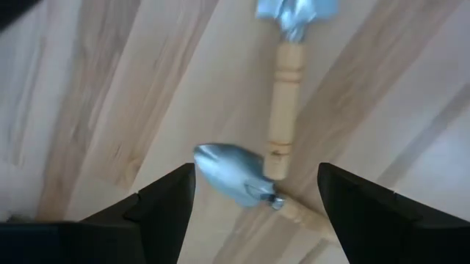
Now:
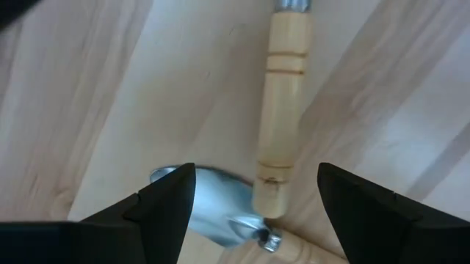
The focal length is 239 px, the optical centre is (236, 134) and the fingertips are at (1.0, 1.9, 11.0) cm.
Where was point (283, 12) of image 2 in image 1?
[285, 44]
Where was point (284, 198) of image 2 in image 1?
[285, 165]
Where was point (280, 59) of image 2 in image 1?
[282, 73]
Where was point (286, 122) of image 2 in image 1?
[287, 114]
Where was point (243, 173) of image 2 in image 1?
[257, 149]
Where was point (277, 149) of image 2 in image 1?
[280, 133]
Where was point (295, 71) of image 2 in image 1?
[293, 81]
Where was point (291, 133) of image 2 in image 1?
[291, 122]
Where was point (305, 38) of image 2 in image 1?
[299, 59]
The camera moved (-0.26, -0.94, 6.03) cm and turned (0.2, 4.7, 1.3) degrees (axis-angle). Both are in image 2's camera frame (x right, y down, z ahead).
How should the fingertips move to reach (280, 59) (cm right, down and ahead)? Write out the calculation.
In image 1: (282, 73)
Lens distortion: small
With the camera's turn undone = (282, 73) rotated by (-0.2, -4.7, -1.3) degrees = (261, 74)
Shift in x = 261 - 280 = -19 px
Pixels from centre = 261 - 236 = 25 px
Depth = (focal length * move right - pixels from centre * move ahead) / shift = (239 * (-0.26) - 25 * 6.03) / (-19) = (-62.14 - 150.75) / (-19) = -212.89 / (-19) = 11.2 cm
Right of the camera = (x - centre x) * depth / focal length = (280 - 236) * 11.2 / 239 = 2.1 cm
Down from the camera = (y - centre y) * depth / focal length = (59 - 134) * 11.2 / 239 = -3.5 cm
Offset = (right, down, depth) - fingertips = (2.1, -3.5, 11.2) - (1.0, 1.9, 11.0) = (1.1, -5.4, 0.2) cm
Between the fingers? no
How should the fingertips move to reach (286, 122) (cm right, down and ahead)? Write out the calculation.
In image 1: (287, 114)
Lens distortion: small
With the camera's turn undone = (287, 114) rotated by (-0.2, -4.7, -1.3) degrees = (266, 114)
Shift in x = 266 - 286 = -20 px
Pixels from centre = 266 - 236 = 30 px
Depth = (focal length * move right - pixels from centre * move ahead) / shift = (239 * (-0.26) - 30 * 6.03) / (-20) = (-62.14 - 180.9) / (-20) = -243.04 / (-20) = 12.2 cm
Right of the camera = (x - centre x) * depth / focal length = (286 - 236) * 12.2 / 239 = 2.6 cm
Down from the camera = (y - centre y) * depth / focal length = (122 - 134) * 12.2 / 239 = -0.6 cm
Offset = (right, down, depth) - fingertips = (2.6, -0.6, 12.2) - (1.0, 1.9, 11.0) = (1.6, -2.5, 1.2) cm
Between the fingers? no
